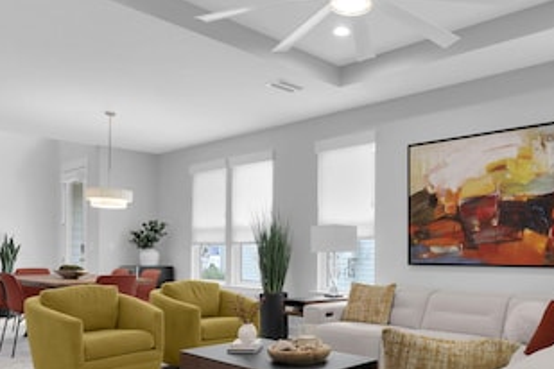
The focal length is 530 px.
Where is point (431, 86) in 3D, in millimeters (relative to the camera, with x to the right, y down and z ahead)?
(1593, -989, 5344)

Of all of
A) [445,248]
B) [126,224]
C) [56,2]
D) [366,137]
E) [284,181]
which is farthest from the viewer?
[126,224]

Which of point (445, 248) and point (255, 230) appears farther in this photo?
point (255, 230)

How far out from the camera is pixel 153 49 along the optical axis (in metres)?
4.89

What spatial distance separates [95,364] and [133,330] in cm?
50

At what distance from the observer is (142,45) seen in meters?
4.82

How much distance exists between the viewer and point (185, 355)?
3.68 metres

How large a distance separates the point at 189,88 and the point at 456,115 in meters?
2.80

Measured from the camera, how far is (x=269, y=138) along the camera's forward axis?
743cm

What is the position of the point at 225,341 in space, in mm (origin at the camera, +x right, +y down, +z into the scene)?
(-483, 1530, 5100)

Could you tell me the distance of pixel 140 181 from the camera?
9.58 meters

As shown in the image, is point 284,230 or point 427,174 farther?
point 284,230

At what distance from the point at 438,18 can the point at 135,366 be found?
12.2ft

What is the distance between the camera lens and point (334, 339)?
468 cm

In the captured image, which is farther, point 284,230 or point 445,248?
point 284,230

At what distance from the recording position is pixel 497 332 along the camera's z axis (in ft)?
13.4

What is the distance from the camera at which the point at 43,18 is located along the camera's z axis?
447 cm

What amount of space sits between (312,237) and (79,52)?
8.92 ft

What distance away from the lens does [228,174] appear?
26.5 feet

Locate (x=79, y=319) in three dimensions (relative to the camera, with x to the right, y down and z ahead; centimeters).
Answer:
(-148, 106, 427)

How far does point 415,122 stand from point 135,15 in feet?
9.31

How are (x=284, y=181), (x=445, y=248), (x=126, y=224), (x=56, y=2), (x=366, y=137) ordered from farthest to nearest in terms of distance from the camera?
(x=126, y=224) > (x=284, y=181) > (x=366, y=137) > (x=445, y=248) > (x=56, y=2)

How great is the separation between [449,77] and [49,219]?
7.38m
